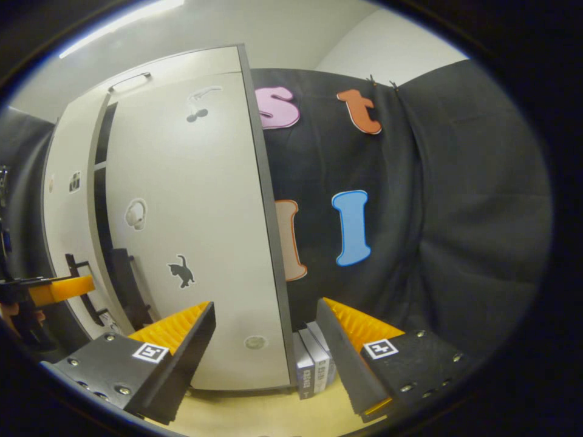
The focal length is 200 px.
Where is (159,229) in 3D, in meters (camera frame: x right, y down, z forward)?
(-0.192, 0.017, 0.239)

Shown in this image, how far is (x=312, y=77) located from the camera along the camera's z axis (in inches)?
26.01

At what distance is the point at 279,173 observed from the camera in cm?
60.6

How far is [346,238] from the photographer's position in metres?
0.662

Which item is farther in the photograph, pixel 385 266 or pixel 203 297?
pixel 385 266

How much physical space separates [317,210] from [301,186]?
106 mm

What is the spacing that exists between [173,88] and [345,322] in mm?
452

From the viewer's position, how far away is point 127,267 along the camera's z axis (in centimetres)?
19.9

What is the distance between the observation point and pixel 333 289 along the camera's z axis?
0.666 m

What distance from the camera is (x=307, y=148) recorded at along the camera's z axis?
0.627 metres

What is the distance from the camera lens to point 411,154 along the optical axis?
2.223 feet

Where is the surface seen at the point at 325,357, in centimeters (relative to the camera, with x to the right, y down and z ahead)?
(8.4, 32.7, 30.8)

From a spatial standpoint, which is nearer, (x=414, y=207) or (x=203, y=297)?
(x=203, y=297)

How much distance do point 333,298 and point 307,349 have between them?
34.7 centimetres

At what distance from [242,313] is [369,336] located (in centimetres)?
24.3

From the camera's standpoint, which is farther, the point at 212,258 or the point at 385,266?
the point at 385,266

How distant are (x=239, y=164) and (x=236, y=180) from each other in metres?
0.028

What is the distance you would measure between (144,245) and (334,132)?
700 millimetres

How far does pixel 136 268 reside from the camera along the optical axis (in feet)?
0.745

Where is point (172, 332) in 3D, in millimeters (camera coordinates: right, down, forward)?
(-68, 78, 81)

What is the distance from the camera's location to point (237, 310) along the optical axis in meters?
0.271
